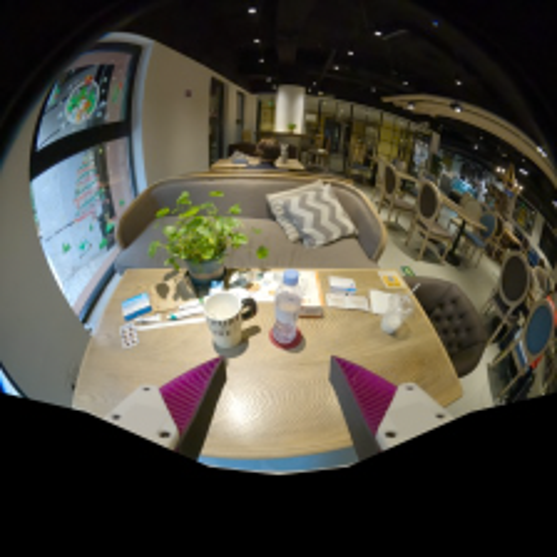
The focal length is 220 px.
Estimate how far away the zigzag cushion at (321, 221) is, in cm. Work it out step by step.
True size ≈ 35.7 cm
Edge pixels: (306, 194), (332, 240)
Size in pixels = √((332 - 306)² + (240 - 194)²) = 53 px
Distance from the camera = focal length · true size / size in pixels = 220 · 35.7 / 53 = 148.2 cm
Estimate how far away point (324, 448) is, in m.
0.344
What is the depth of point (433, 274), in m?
2.169
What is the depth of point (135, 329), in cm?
53.5
